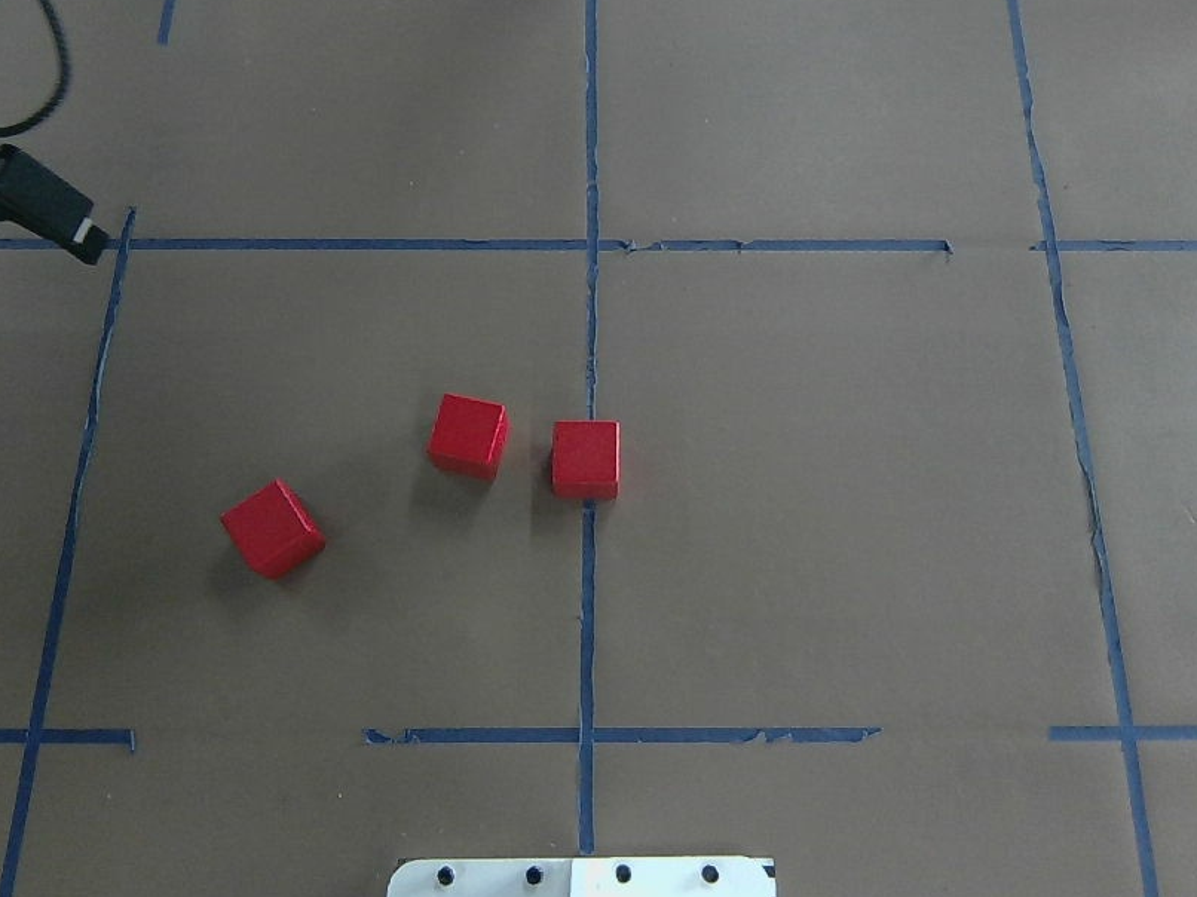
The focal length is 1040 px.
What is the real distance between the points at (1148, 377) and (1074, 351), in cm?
6.4
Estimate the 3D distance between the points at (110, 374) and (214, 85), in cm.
28.6
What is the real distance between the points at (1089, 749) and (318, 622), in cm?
57.7
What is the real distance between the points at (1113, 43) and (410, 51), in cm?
66.1
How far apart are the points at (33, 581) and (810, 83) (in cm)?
77.5
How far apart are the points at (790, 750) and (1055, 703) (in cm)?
19.9
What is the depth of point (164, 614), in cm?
78.6
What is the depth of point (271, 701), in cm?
76.2
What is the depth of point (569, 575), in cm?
79.6
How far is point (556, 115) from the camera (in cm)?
94.3
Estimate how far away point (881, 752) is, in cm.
75.7
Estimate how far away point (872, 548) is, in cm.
81.0
